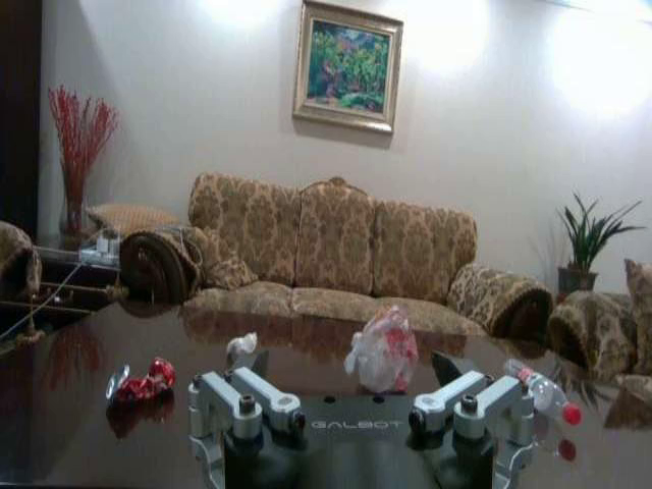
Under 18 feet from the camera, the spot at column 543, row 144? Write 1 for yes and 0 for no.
1
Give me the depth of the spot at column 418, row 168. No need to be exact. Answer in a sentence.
The depth of the spot at column 418, row 168 is 9 feet.
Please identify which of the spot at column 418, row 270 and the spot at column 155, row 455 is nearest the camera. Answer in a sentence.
Looking at the spot at column 418, row 270 and the spot at column 155, row 455, what sits nearer the lens is the spot at column 155, row 455.
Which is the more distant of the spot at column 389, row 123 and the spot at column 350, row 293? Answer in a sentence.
Seen from the camera, of the spot at column 389, row 123 and the spot at column 350, row 293 the further one is the spot at column 389, row 123.
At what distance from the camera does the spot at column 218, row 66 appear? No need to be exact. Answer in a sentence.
The depth at the spot at column 218, row 66 is 8 feet.
